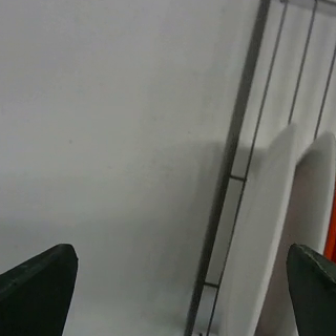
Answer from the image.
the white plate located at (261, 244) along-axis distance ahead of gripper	5 centimeters.
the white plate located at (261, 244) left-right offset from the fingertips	Right: 4 centimeters.
